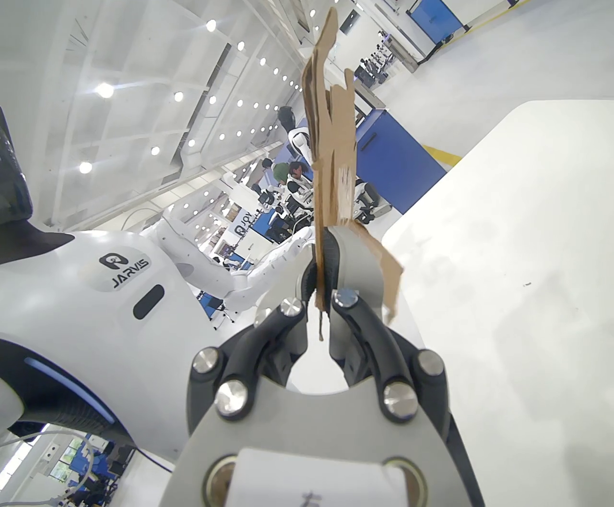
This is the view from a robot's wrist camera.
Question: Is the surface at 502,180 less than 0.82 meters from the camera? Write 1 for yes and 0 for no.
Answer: 1

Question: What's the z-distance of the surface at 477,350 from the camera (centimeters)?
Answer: About 36.9 centimeters.

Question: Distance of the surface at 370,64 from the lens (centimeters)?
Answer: About 533.6 centimeters.

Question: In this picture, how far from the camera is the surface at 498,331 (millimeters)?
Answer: About 361 millimeters.

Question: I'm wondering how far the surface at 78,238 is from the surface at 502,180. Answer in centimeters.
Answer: About 85.1 centimeters.

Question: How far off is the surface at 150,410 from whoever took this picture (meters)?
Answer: About 0.312 meters.

